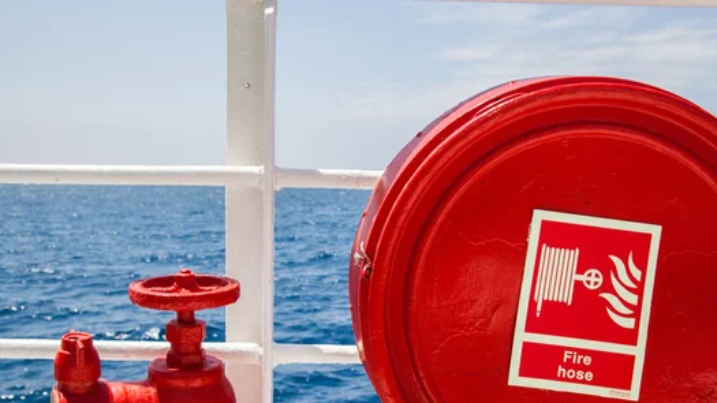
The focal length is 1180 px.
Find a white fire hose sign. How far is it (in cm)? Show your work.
Position in the image: (585, 305)
Endpoints: (571, 391), (598, 217)
Apparent size = sqrt((598 - 571)^2 + (391 - 217)^2) = 176 px
True size ≈ 21.3 cm
Depth = focal length * true size / apparent size = 1180 * 21.3 / 176 = 142.8 cm
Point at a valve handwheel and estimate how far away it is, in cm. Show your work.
Position in the image: (185, 291)
Endpoints: (129, 293), (238, 290)
Apparent size = sqrt((238 - 129)^2 + (293 - 290)^2) = 109 px
True size ≈ 13.6 cm
Depth = focal length * true size / apparent size = 1180 * 13.6 / 109 = 147.2 cm
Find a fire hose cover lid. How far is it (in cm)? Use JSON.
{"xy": [583, 299], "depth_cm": 141.5}
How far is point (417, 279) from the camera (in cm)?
140.8
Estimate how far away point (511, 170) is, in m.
1.407
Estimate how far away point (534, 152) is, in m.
1.406
